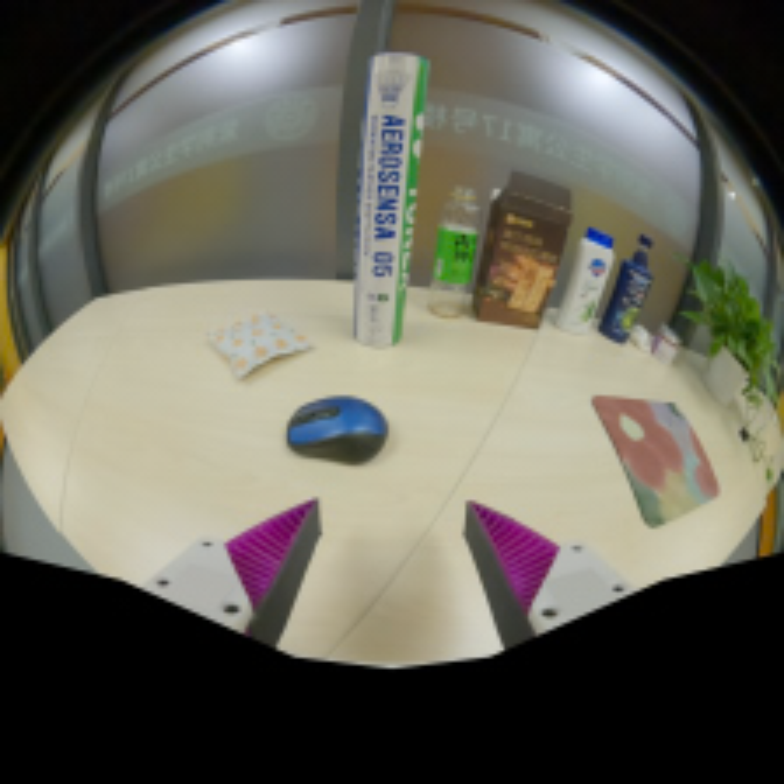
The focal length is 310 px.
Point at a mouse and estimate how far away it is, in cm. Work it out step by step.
Pixel: (351, 432)
Edge pixels: (288, 430), (386, 430)
Apparent span = 386 - 288 = 98 px
True span ≈ 8.6 cm
Depth = focal length * true span / apparent span = 310 * 8.6 / 98 = 27.2 cm
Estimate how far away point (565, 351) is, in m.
0.443
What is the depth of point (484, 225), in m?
0.564
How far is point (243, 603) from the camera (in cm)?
6.4
